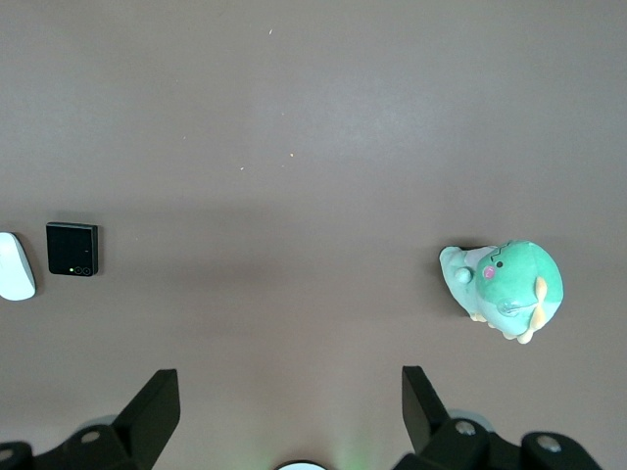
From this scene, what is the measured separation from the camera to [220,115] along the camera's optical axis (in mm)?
575

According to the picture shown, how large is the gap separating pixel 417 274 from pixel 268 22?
456mm

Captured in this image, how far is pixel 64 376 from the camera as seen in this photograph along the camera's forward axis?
0.66 meters

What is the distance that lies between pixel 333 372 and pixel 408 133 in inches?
16.73

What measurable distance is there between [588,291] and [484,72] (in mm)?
414

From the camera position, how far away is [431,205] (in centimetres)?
61.3

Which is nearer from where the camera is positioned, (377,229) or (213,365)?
(377,229)

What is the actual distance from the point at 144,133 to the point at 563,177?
668mm

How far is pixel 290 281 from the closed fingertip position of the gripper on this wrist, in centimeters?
47.1

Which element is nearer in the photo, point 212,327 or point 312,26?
point 312,26

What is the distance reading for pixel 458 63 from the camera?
568 millimetres

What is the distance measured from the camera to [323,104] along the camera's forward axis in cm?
57.6

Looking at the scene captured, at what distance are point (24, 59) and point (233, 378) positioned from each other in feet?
1.96

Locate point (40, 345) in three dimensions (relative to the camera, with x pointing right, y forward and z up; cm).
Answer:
(-47.4, 64.7, -18.7)

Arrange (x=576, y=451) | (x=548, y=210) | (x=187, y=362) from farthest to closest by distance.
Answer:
(x=187, y=362) > (x=548, y=210) > (x=576, y=451)

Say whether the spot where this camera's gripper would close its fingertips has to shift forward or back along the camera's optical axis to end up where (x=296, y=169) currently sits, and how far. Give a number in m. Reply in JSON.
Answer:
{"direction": "forward", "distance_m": 0.432}

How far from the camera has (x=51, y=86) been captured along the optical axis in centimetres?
56.0

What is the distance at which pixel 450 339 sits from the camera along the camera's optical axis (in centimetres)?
66.4

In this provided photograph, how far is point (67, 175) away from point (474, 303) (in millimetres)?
651

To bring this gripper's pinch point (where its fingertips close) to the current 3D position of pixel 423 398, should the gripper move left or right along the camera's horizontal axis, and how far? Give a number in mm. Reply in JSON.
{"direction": "right", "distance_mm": 46}

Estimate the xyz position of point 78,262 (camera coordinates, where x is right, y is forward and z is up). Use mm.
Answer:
(-380, 603, -42)

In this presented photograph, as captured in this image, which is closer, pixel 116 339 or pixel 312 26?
pixel 312 26

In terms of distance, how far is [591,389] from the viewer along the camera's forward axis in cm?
69.2

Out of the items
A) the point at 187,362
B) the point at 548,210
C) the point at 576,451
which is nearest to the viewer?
the point at 576,451

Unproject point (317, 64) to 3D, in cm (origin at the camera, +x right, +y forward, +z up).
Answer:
(0.3, 56.3, 25.7)

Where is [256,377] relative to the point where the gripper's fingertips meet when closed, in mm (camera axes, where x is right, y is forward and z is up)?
(-95, 505, -190)

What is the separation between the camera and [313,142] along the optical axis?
1.927ft
